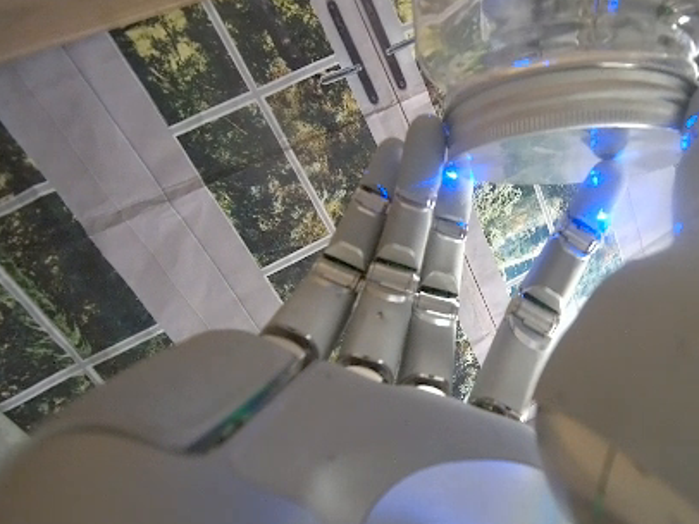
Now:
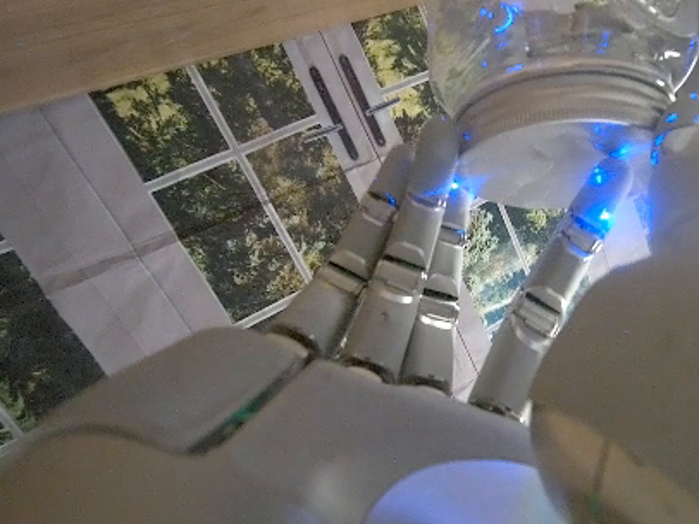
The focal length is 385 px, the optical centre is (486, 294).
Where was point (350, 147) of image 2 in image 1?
[370, 90]
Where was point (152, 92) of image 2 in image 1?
[170, 29]
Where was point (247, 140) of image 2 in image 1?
[265, 82]
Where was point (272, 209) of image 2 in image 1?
[293, 156]
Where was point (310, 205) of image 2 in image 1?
[331, 153]
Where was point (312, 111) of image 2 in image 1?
[331, 50]
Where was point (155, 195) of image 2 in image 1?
[180, 139]
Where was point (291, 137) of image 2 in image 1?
[310, 78]
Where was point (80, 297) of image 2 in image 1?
[119, 238]
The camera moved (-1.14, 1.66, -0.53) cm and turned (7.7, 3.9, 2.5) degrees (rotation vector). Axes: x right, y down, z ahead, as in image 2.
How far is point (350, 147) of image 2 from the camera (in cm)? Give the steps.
Match in image 1: (370, 90)
Lens distortion: small, but non-square pixels can throw off triangulation
Depth by eye: about 56.9 cm
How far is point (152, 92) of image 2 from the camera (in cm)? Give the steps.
Match in image 1: (170, 29)
Lens distortion: small, but non-square pixels can throw off triangulation
Depth by eye: about 48.0 cm
